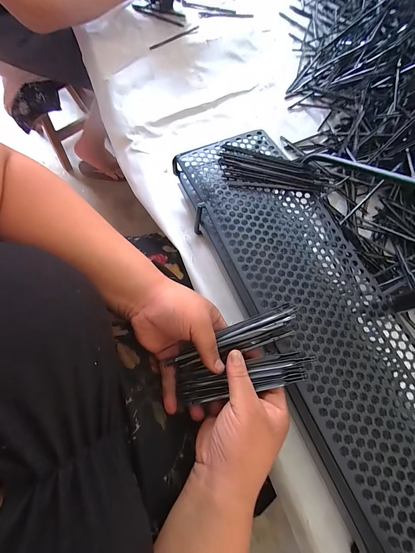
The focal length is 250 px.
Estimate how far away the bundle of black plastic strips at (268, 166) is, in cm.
33.4
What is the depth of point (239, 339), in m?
0.264
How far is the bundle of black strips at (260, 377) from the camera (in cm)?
25.9
